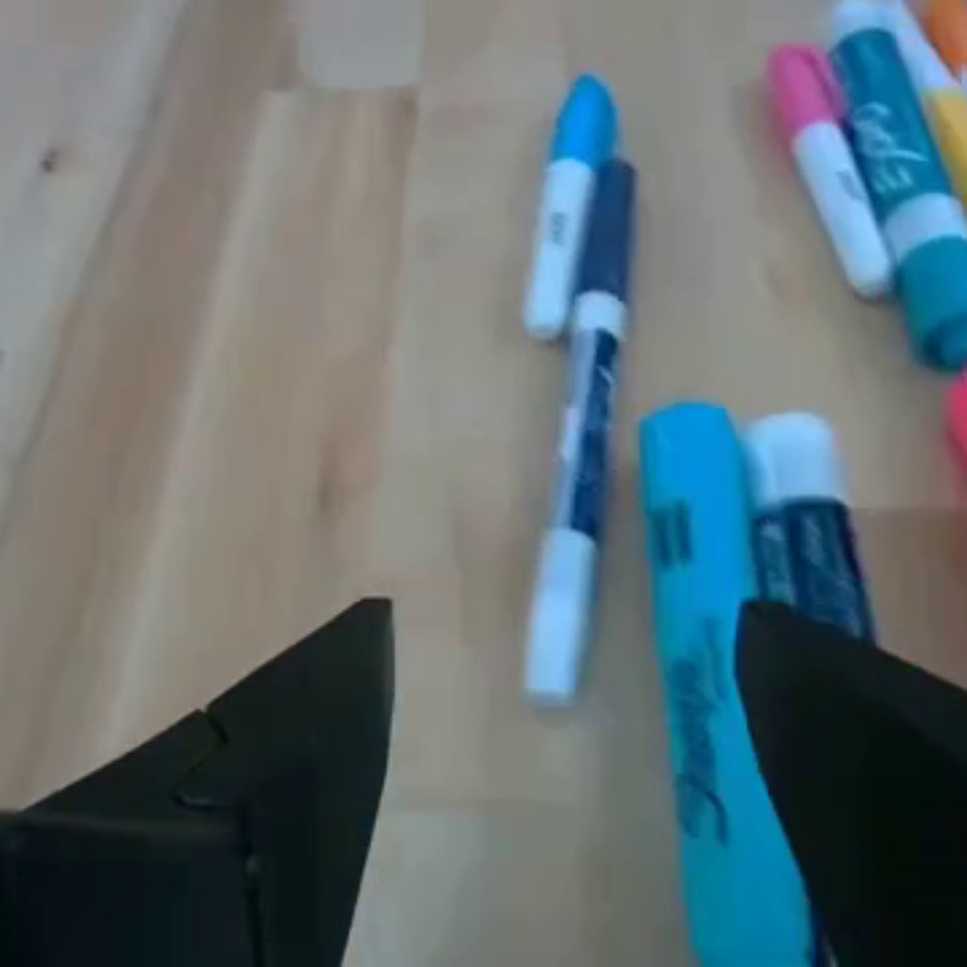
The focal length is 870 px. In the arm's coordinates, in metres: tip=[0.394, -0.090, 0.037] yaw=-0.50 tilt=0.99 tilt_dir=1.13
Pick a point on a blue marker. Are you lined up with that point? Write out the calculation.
Blue marker: at (562, 594)
Going straight down, the gripper lands at: (581, 762)
Offset right in the picture ~ -0.002 m
Offset up in the picture ~ 0.026 m
Picture right, in the arm's axes = (cos(yaw), sin(yaw)) = (cos(-0.50), sin(-0.50)) = (0.878, -0.479)
Picture up, in the arm's axes = (-sin(yaw), cos(yaw)) = (0.479, 0.878)
Move = offset right * picture right + offset up * picture up = -0.002 * (0.878, -0.479) + 0.026 * (0.479, 0.878) = (0.011, 0.024) m
Target = tip + move = (0.394, -0.090) + (0.011, 0.024) = (0.405, -0.066) m
Length of the move = sqrt(0.011**2 + 0.024**2) = 0.026 m
Lined up (within 0.02 m)? 0.026 >= 0.02, so no
